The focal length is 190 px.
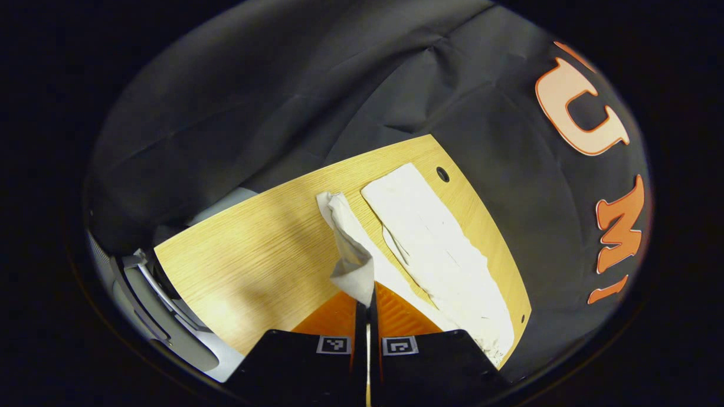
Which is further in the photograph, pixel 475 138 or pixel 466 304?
pixel 475 138

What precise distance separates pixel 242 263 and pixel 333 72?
49.5 centimetres

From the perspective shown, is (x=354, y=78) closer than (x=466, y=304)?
No

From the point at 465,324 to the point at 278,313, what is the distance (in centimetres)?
34.5

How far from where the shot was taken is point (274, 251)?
190 mm

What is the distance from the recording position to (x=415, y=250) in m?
0.30

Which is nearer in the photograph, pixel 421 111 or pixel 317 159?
pixel 421 111

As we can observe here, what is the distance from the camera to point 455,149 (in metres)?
0.53

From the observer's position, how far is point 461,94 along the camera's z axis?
1.281 ft

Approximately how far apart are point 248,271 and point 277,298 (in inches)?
1.83

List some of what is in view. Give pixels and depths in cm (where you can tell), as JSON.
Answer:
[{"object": "cuff", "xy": [350, 249]}, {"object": "wooden worktop", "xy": [255, 255], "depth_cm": 17.6}, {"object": "flat leg", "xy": [421, 225]}, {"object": "white trousers", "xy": [438, 249], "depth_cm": 32.9}]

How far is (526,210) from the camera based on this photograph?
449 millimetres

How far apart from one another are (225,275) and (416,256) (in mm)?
280

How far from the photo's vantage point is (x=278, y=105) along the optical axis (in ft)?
1.37

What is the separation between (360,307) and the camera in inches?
3.95

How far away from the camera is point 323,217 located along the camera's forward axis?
0.24 metres

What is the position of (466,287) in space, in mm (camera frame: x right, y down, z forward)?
(219, 202, 317)

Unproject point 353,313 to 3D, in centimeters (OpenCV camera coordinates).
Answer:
(-0.5, 7.3, 9.3)
